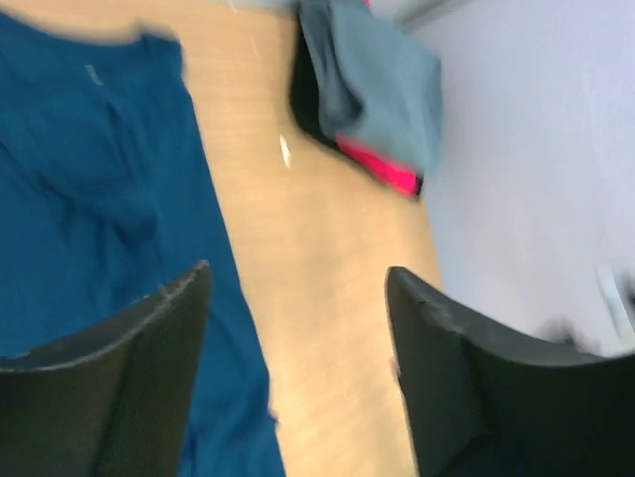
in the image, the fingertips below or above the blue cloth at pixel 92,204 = below
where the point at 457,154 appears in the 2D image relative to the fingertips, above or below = above
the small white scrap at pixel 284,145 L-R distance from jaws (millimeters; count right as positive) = -27
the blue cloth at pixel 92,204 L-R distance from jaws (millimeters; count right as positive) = -184
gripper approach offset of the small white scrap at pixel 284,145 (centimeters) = 33.3
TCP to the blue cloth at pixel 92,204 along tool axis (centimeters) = 16.3
